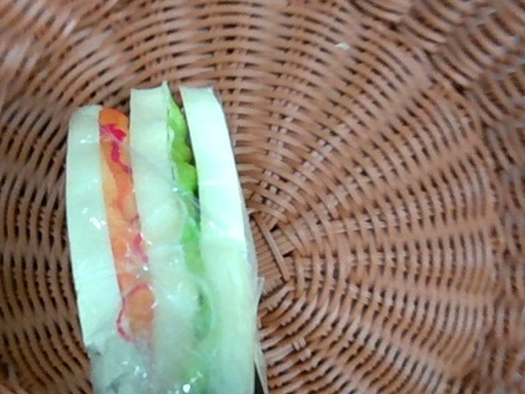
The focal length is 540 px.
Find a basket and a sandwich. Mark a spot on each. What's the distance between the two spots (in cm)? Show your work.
Basket: pixel (443, 145), depth: about 21.0 cm
Sandwich: pixel (155, 285), depth: about 14.1 cm
Offset across the image: about 11.3 cm
Depth offset = 21.0 - 14.1 = 6.9 cm
Total distance = sqrt(offset across the image^2 + depth offset^2) = sqrt(11.3^2 + 6.9^2) = 13.2 cm
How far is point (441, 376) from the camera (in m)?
0.222
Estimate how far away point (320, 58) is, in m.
0.206
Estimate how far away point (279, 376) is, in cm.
22.2
